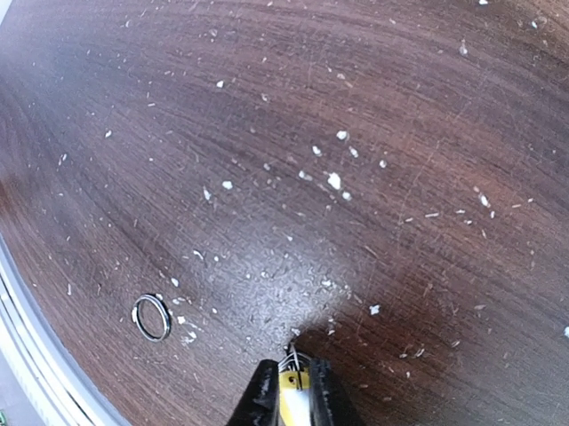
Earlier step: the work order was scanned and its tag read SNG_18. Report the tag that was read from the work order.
SNG_18

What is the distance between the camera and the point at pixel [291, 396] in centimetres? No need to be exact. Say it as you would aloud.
ten centimetres

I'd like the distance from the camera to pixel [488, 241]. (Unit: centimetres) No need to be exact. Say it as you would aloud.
eight centimetres

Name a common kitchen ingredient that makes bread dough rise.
Yeast

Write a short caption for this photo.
Gripper over a speckled wooden surface

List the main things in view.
Metal ring, dark gripper fingers, yellow-and-white object, brown wood-grain surface, white flecks

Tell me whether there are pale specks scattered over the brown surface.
Yes, pale specks are scattered all over it.

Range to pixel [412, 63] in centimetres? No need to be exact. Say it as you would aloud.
nine centimetres

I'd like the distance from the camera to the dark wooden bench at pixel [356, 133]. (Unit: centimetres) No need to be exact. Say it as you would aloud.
nine centimetres

